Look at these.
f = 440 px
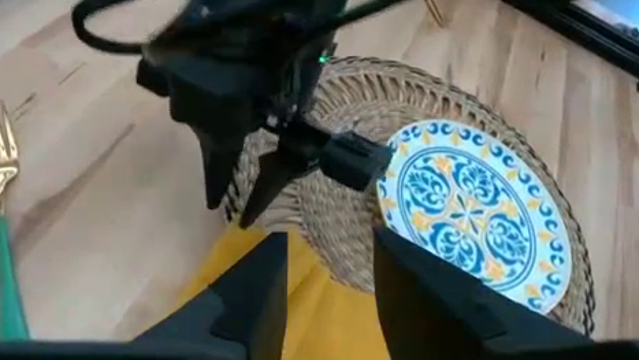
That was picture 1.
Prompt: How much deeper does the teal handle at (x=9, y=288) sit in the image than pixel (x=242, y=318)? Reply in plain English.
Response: 8.2 inches more distance.

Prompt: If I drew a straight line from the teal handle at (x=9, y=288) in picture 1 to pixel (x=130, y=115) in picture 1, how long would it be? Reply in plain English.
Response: Looks like 6.5 inches.

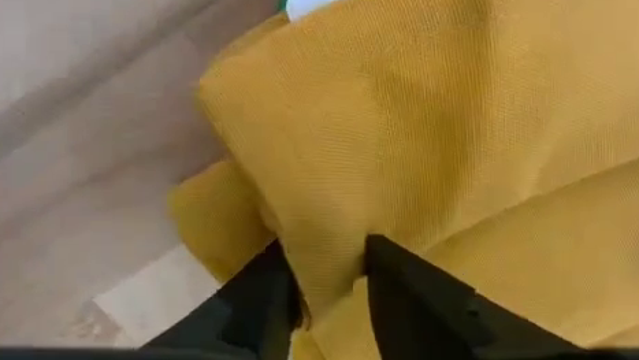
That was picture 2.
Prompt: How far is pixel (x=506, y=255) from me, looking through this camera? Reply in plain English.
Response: Close to 5.0 inches.

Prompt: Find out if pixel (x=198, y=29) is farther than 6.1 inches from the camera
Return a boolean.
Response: false

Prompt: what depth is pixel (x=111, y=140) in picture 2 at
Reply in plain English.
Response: It's roughly 4.4 inches from the lens.

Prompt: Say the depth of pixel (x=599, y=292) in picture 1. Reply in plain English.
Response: It's about 18.0 inches away.

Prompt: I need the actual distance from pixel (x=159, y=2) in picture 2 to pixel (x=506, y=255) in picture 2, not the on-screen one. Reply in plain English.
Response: The distance is about 4.4 inches.

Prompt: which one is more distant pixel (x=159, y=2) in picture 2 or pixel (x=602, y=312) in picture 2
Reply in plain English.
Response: Pixel (x=602, y=312) in picture 2 is further.

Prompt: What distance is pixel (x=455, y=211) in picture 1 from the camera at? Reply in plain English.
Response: Roughly 16.9 inches.

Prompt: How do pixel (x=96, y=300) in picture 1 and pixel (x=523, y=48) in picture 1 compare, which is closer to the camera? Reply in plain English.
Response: Pretty sure it's pixel (x=96, y=300) in picture 1.

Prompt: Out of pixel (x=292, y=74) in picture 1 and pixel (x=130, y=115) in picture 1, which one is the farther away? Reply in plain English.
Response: The more distant is pixel (x=130, y=115) in picture 1.

